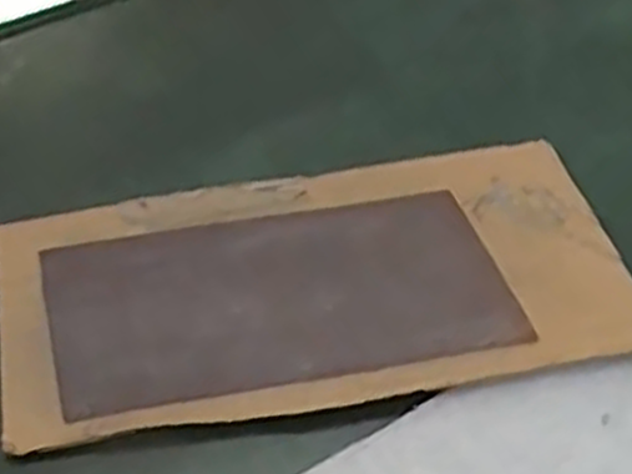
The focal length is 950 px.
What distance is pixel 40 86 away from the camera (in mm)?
520

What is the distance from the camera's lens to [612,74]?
54.3 centimetres

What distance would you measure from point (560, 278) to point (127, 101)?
24.1 centimetres

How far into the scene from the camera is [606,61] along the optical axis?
1.804 ft

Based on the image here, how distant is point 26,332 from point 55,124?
136 millimetres

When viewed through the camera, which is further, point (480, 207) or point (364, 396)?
point (480, 207)

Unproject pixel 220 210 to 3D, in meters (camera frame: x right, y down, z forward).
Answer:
(-0.046, -0.013, 0.456)

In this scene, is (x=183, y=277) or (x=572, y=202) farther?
(x=572, y=202)

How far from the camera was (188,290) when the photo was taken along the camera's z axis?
41.3cm

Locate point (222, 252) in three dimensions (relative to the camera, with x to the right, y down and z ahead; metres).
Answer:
(-0.043, 0.007, 0.431)

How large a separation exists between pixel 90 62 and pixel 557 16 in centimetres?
27.2

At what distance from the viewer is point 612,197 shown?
1.549 ft

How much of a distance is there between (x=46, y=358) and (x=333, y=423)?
12.4 centimetres

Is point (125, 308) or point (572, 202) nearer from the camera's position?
point (125, 308)

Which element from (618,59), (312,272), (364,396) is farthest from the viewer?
(618,59)

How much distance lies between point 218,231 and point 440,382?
0.415ft

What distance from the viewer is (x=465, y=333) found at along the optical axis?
16.09 inches

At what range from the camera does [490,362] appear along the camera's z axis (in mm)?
398

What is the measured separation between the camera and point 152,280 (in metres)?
0.420

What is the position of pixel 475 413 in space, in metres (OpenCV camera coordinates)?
(0.065, 0.072, 0.387)

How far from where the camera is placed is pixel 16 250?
43.5cm

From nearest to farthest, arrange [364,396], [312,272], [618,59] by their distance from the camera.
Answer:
1. [364,396]
2. [312,272]
3. [618,59]

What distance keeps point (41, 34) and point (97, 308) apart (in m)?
0.211
